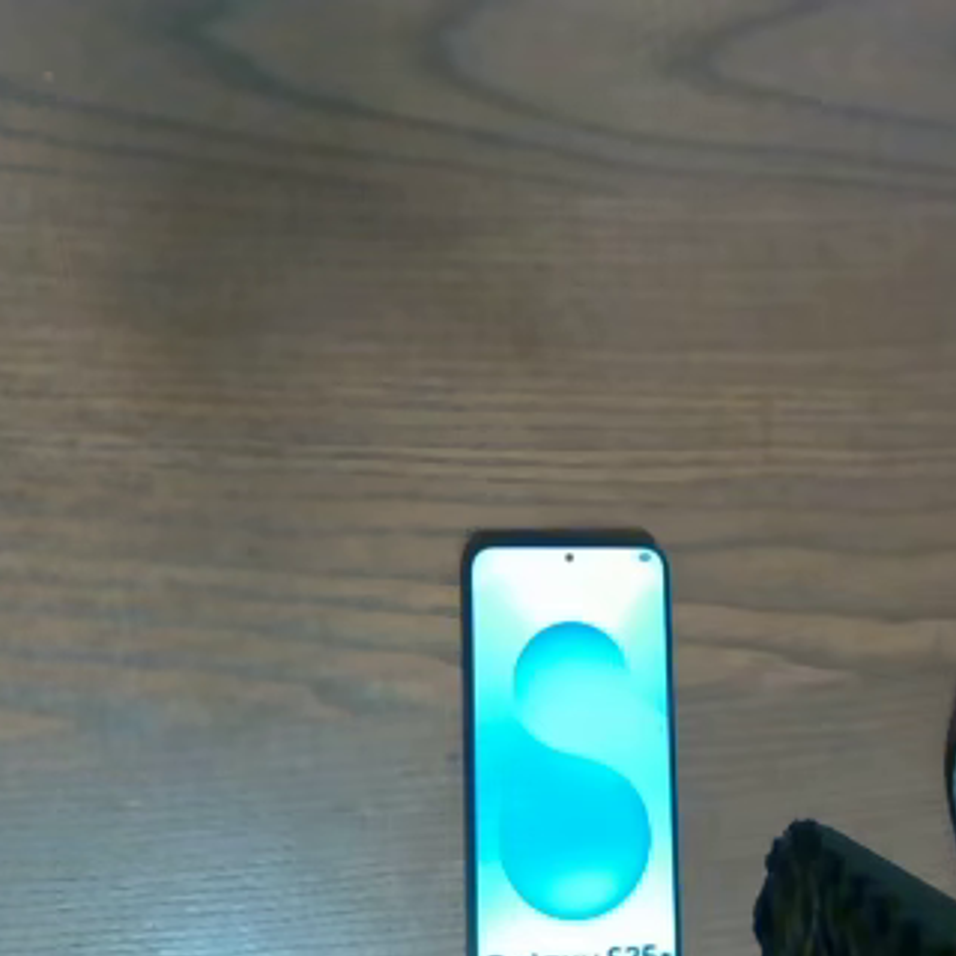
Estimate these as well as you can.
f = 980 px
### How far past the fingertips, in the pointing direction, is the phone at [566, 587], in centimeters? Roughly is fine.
Around 23 centimeters forward.

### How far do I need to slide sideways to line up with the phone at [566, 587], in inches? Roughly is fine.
From here, 3 inches to the right.

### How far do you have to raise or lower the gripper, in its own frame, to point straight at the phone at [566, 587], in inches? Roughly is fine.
You'd move 4 inches down.

